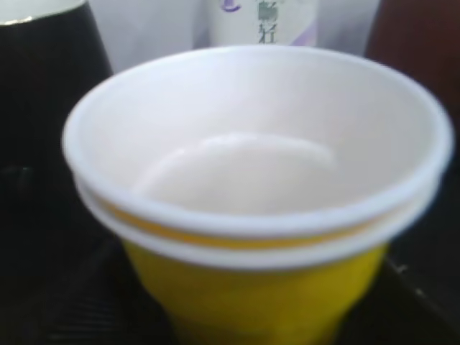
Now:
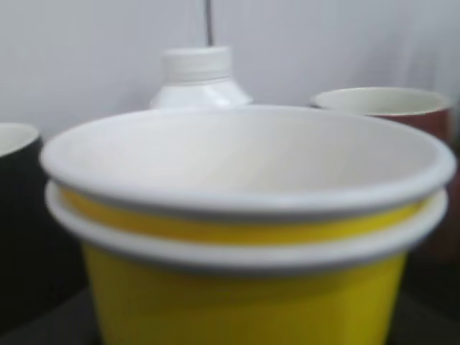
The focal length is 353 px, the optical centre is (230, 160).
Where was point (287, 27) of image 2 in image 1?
out of view
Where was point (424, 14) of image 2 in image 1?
out of view
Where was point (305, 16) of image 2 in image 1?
out of view
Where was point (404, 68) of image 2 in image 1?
out of view
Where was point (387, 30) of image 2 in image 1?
out of view
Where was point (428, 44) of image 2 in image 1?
out of view
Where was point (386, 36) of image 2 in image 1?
out of view
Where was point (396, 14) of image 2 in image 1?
out of view
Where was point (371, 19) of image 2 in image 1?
out of view
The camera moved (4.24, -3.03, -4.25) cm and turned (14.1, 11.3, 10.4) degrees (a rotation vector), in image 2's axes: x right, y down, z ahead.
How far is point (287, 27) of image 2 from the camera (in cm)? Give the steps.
Match in image 1: out of view, so can't triangulate
Estimated depth ≈ 33.4 cm
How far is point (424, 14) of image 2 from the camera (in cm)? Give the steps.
Match in image 1: out of view, so can't triangulate
Estimated depth ≈ 41.2 cm
